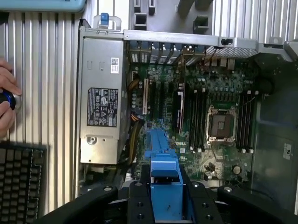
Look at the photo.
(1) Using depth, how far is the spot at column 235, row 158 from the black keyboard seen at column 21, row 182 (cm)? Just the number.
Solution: 54.2
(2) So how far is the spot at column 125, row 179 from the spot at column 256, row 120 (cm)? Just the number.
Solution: 35.8
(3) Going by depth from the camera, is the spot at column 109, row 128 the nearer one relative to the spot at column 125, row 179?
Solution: yes
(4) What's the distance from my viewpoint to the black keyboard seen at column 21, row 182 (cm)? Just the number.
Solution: 44.3
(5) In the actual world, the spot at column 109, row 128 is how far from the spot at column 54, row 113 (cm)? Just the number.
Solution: 24.6
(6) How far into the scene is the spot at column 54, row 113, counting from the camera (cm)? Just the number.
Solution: 47.5
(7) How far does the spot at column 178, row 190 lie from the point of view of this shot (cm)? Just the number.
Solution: 11.2
